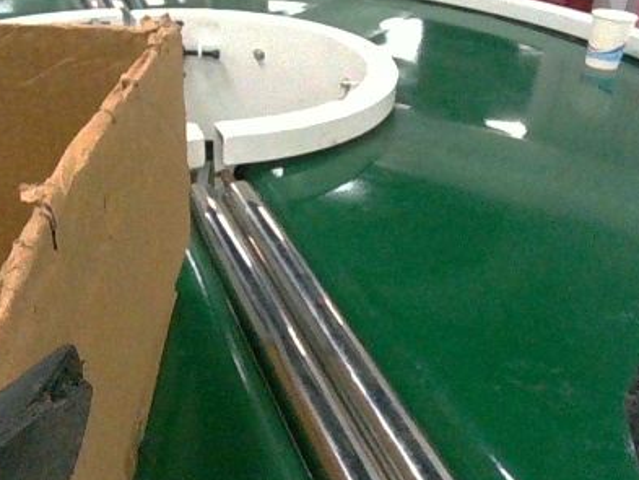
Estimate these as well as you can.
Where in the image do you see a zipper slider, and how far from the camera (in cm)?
I don't see any zipper slider in this image.
